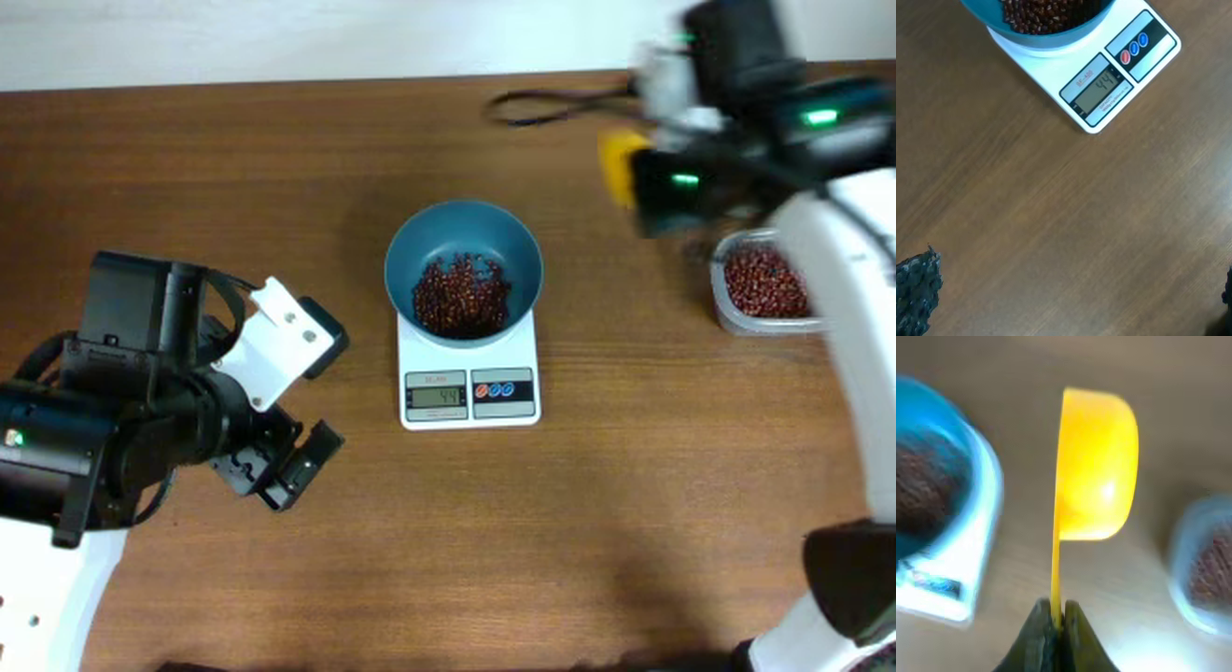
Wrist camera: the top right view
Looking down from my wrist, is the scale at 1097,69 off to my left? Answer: no
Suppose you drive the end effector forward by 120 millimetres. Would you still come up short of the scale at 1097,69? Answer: yes
